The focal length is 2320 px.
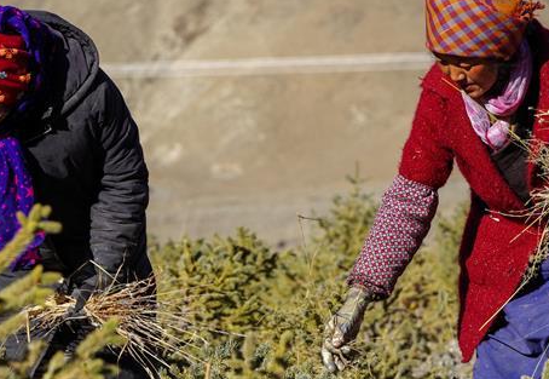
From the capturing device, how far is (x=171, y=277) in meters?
11.1

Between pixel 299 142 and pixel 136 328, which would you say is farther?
pixel 299 142

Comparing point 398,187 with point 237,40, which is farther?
point 237,40

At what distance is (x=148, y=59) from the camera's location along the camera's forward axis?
70.5 m

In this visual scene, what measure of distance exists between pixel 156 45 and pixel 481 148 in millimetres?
65432

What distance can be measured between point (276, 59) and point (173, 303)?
2275 inches

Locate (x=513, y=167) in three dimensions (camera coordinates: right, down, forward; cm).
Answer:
(70, -6, 676)

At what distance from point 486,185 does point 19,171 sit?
139 centimetres

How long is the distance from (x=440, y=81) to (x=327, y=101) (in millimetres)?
53079

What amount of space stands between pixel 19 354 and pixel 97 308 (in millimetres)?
1076

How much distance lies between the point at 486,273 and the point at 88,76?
53.2 inches

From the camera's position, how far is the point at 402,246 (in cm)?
715

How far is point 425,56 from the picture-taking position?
61952 mm

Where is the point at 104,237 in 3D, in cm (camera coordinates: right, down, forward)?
(-53, 15, 726)

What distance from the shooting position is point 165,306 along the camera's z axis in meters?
7.22

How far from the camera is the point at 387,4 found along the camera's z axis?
6875 cm

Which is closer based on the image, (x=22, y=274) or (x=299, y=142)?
(x=22, y=274)

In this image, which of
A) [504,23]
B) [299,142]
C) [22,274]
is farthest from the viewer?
[299,142]

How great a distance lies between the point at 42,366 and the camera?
7.42 metres

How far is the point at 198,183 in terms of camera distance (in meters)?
54.0

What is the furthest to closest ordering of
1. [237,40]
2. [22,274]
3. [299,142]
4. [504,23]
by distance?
[237,40]
[299,142]
[22,274]
[504,23]

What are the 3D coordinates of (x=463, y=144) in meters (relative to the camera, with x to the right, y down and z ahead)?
(0.56, -0.13, 6.79)

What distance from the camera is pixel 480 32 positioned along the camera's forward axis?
6.30 m
